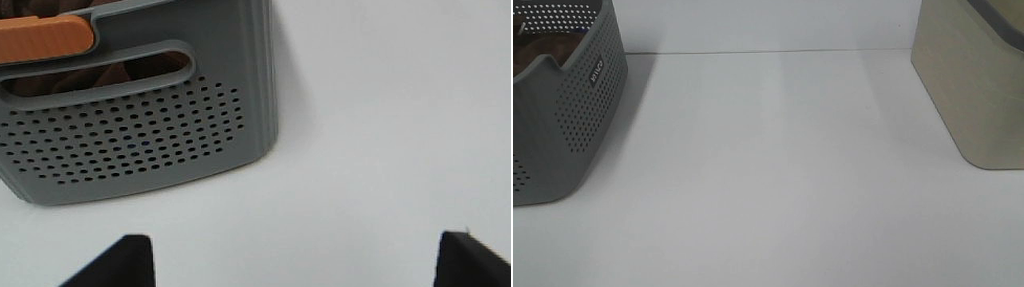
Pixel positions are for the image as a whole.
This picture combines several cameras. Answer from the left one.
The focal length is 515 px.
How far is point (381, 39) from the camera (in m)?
0.566
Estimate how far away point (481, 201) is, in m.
0.424
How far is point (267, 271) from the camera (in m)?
0.392
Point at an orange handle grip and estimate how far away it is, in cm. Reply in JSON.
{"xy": [24, 39], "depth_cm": 28.4}
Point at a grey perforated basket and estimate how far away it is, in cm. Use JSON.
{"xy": [139, 131], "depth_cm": 37.8}
